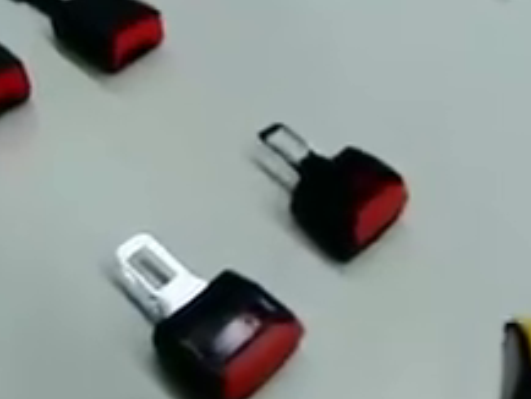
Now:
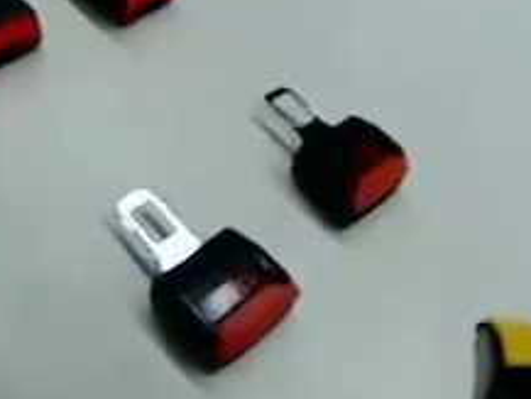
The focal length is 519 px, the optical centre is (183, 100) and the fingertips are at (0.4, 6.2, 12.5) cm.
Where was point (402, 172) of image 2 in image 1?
[402, 201]
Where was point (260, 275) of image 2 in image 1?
[263, 315]
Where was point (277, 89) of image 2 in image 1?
[271, 126]
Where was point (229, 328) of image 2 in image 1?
[234, 370]
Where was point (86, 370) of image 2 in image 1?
out of view
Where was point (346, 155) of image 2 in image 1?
[344, 187]
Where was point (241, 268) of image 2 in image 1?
[243, 309]
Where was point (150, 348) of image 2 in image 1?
[155, 393]
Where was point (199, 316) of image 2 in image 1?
[204, 361]
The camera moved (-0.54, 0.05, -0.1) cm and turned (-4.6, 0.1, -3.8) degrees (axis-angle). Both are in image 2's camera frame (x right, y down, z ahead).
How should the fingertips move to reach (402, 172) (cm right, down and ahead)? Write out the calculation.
In image 1: (402, 201)
Lens distortion: noticeable, but triangulation still works here
Without the rotation = (402, 201) rotated by (4.6, -0.1, 3.8) degrees = (392, 172)
Shift in x = 392 - 402 = -10 px
Pixels from centre = 392 - 183 = 209 px
Depth = (focal length · move right - pixels from centre · move ahead) / shift = (519 · (-0.54) - 209 · (-0.1)) / (-10) = (-280.26 - (-20.9)) / (-10) = -259.36 / (-10) = 25.9 cm
Right of the camera ≈ 11.8 cm
Down from the camera ≈ 3.9 cm
From the fingertips = (right, down, depth) - fingertips = (11.8, 3.9, 25.9) - (0.4, 6.2, 12.5) = (11.4, -2.3, 13.4) cm
If I closed now, would that point be between the fingertips? no
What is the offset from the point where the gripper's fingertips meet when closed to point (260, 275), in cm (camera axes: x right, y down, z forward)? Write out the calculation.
In image 1: (263, 315)
Lens distortion: noticeable, but triangulation still works here
Without the rotation = (263, 315) rotated by (4.6, -0.1, 3.8) degrees = (247, 272)
Shift in x = 247 - 260 = -13 px
Pixels from centre = 247 - 183 = 64 px
Depth = (focal length · move right - pixels from centre · move ahead) / shift = (519 · (-0.54) - 64 · (-0.1)) / (-13) = (-280.26 - (-6.4)) / (-13) = -273.86 / (-13) = 21.1 cm
Right of the camera ≈ 3.3 cm
Down from the camera ≈ 7.5 cm
From the fingertips = (right, down, depth) - fingertips = (3.3, 7.5, 21.1) - (0.4, 6.2, 12.5) = (2.9, 1.3, 8.6) cm
If I closed now, would that point be between the fingertips? no
